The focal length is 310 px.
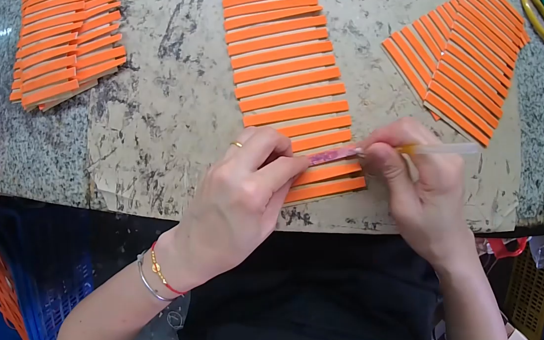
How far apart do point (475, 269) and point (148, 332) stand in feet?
3.757

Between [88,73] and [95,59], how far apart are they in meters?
0.016

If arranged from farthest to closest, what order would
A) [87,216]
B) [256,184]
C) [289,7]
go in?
[87,216]
[289,7]
[256,184]

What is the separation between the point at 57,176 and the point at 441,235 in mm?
365

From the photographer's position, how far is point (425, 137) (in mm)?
182

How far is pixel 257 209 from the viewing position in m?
0.198

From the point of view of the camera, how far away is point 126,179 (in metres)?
0.271

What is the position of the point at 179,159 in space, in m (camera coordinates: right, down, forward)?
(-0.084, -0.009, 0.270)

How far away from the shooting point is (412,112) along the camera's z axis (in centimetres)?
26.4

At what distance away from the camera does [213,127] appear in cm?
26.9

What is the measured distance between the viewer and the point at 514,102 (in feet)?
0.848

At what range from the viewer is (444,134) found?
0.265 meters

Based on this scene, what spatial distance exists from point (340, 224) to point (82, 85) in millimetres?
288

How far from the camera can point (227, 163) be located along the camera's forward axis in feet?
0.658

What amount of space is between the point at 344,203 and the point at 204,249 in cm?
13.2

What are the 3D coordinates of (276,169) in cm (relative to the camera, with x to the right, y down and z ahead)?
(0.3, -0.1, 21.5)

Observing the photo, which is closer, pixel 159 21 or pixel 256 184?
pixel 256 184

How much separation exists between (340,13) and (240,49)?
0.103 metres

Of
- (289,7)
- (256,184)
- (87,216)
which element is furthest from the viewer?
(87,216)

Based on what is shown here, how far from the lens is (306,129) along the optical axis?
26.4 centimetres

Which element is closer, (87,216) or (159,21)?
(159,21)

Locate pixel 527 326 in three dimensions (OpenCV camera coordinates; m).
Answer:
(1.005, 0.652, 0.770)
